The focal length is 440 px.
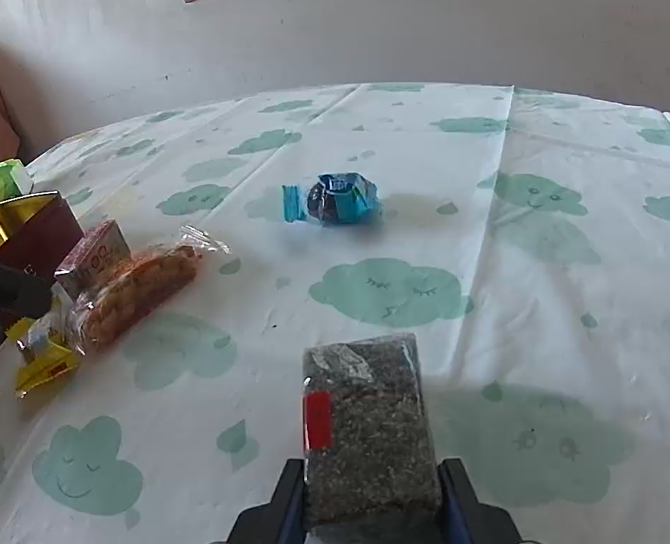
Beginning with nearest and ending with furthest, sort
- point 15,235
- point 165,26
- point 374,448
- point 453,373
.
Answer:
point 374,448 → point 453,373 → point 15,235 → point 165,26

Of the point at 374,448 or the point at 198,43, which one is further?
the point at 198,43

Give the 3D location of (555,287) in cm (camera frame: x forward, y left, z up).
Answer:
(17.4, -9.7, -0.4)

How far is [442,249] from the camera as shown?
0.208 meters

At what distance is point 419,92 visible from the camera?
439 millimetres

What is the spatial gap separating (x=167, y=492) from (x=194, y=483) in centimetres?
1.2

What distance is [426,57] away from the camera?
103.2cm

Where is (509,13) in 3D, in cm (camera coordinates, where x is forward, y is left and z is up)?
(87.0, -39.8, 65.8)

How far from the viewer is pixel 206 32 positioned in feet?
4.036

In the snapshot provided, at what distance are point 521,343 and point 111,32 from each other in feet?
5.959

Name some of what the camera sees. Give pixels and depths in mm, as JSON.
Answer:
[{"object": "dark seed bar", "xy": [368, 433], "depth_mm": 106}]

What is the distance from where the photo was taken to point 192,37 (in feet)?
4.125

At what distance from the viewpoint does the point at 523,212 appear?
0.224 metres

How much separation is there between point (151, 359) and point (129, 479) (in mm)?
62

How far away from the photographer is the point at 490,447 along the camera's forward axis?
4.85 inches

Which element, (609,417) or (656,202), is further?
(656,202)

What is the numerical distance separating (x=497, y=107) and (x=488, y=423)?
33.6 cm

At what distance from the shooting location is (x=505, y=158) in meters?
0.281
